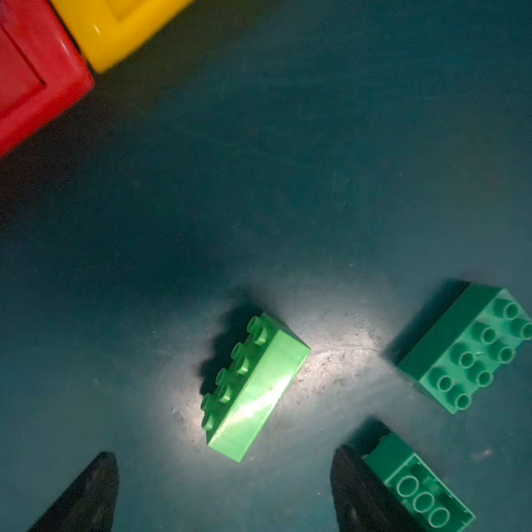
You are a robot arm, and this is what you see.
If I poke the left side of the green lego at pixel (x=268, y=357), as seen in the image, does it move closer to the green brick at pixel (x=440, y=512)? yes
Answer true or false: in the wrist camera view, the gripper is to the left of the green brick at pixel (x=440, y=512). true
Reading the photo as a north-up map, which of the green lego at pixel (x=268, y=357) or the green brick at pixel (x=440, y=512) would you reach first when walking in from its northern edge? the green lego
